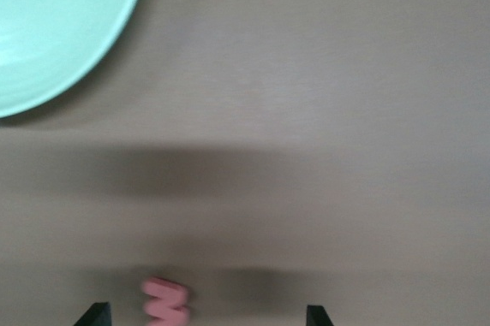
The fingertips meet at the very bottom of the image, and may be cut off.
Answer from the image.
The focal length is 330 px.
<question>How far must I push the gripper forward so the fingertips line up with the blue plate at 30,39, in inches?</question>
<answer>1.2 inches</answer>
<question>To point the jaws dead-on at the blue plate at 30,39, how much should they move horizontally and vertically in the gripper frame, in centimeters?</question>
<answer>9.8 centimeters to the left and 13.9 centimeters up</answer>
